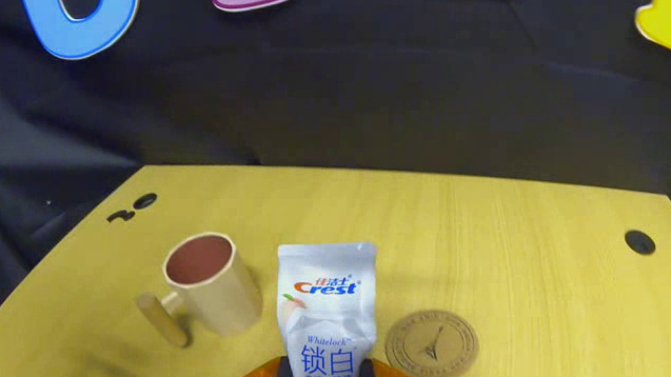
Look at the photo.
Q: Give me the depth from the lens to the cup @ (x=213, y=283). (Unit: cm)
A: 27.8 cm.
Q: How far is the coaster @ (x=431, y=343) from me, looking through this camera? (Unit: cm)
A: 29.2 cm.
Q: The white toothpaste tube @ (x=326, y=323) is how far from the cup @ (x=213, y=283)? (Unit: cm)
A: 18.8 cm.
